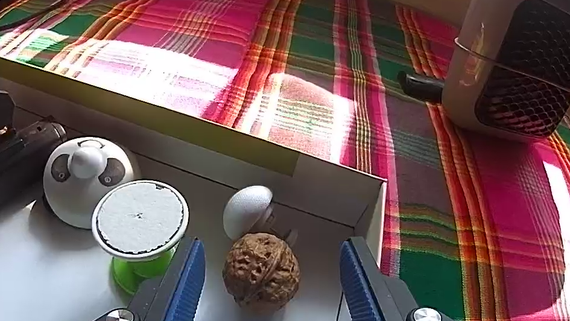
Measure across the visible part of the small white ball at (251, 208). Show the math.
Physical size ≈ 2.0 cm
Opposite edges: (223, 220), (271, 201)
Size in the image = √((271 - 223)² + (220 - 201)²) = 52 px
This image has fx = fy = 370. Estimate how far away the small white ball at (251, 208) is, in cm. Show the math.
Distance from the camera = focal length × physical size / size in the image = 370 × 2.0 / 52 = 14.2 cm
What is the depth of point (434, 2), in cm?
42.0
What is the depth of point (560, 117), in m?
0.225
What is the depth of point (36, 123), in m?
0.155
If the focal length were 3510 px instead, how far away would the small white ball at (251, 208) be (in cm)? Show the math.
Distance from the camera = focal length × physical size / size in the image = 3510 × 2.0 / 52 = 135.0 cm
